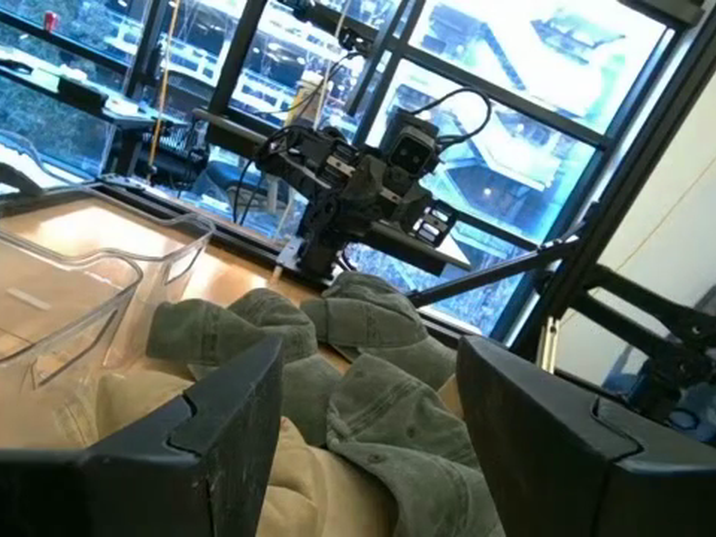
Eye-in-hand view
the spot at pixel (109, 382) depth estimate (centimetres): 28
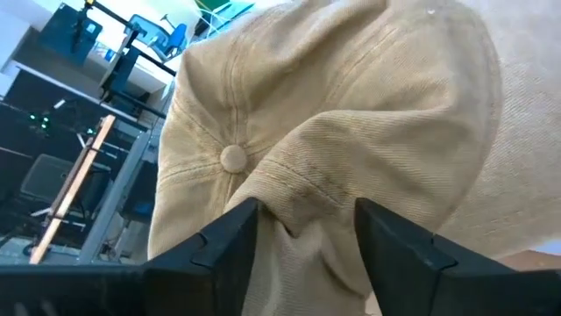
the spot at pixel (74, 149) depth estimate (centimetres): 310
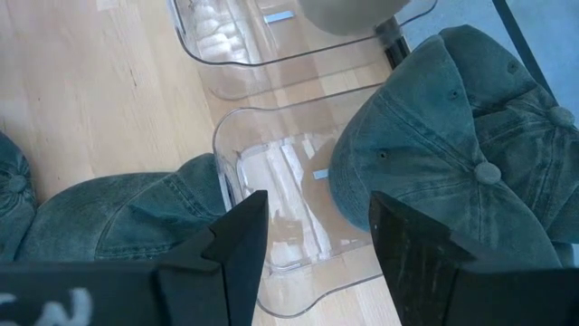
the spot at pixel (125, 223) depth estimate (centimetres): 26
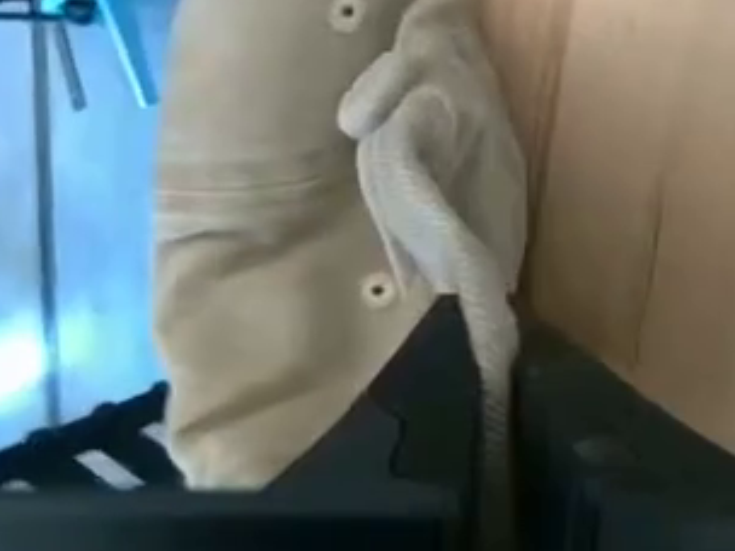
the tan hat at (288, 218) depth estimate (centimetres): 17
